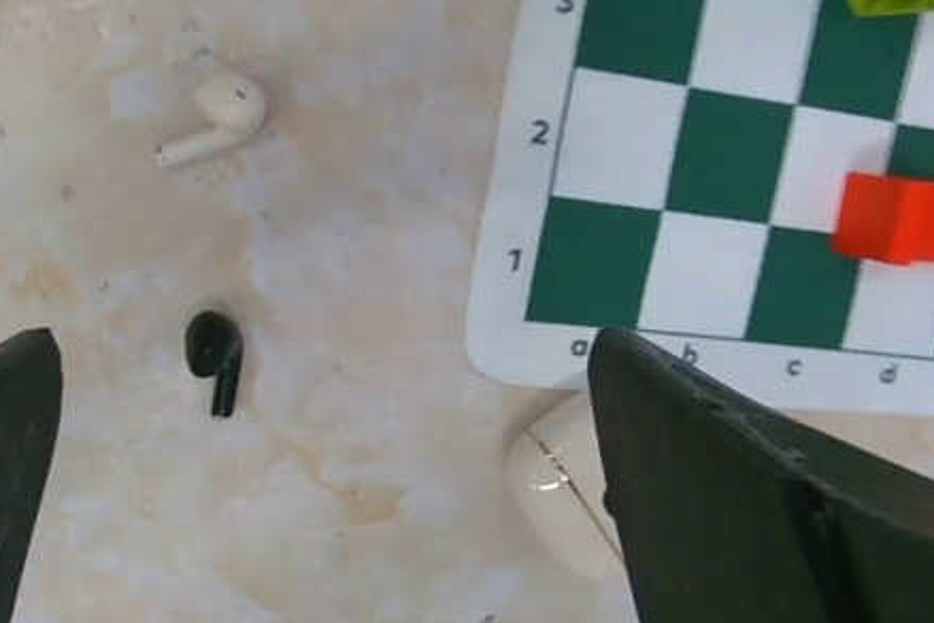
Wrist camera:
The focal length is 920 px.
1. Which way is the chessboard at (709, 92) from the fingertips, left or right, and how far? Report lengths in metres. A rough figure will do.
right by 0.11 metres
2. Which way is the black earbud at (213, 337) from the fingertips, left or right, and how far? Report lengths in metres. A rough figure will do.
left by 0.03 metres
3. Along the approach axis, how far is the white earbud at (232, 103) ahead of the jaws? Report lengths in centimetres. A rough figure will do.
roughly 9 centimetres
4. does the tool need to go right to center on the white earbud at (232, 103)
no
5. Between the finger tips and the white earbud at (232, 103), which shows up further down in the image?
the finger tips
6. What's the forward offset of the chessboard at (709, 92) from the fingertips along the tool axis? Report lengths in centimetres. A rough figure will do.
roughly 12 centimetres
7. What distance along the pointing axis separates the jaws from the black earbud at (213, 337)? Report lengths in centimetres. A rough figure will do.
roughly 6 centimetres
